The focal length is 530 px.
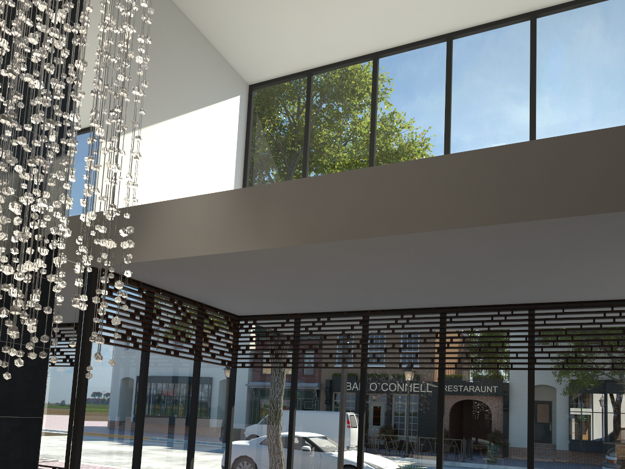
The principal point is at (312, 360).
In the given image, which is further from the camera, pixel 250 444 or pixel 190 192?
pixel 250 444

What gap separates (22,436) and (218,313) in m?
2.67

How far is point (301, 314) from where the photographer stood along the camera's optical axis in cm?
629

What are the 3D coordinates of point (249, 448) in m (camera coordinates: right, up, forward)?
(-0.77, -1.07, 6.41)

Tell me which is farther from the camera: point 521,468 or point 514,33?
point 514,33

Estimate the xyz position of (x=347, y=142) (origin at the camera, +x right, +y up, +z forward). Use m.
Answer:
(0.42, 2.62, 6.32)

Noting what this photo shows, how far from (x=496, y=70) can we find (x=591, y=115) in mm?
1138

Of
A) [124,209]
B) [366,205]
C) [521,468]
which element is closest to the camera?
[366,205]

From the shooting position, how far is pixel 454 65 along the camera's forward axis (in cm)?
586

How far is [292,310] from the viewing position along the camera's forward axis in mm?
6112

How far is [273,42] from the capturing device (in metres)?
6.19

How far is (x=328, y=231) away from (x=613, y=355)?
3.07 m

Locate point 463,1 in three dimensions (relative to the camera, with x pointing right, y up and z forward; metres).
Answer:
(1.57, 3.72, 5.45)

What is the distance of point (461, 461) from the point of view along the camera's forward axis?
535 centimetres

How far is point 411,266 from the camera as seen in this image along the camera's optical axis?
413 centimetres

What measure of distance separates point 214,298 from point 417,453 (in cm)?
272

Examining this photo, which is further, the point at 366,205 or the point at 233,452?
the point at 233,452

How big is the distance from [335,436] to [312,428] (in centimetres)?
31

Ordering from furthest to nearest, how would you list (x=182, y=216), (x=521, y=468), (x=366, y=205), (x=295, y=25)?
(x=295, y=25) → (x=521, y=468) → (x=182, y=216) → (x=366, y=205)

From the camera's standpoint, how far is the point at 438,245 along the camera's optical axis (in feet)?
11.8

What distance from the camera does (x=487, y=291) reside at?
4795mm

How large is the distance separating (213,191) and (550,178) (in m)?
4.24

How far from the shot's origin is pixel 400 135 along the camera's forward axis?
238 inches
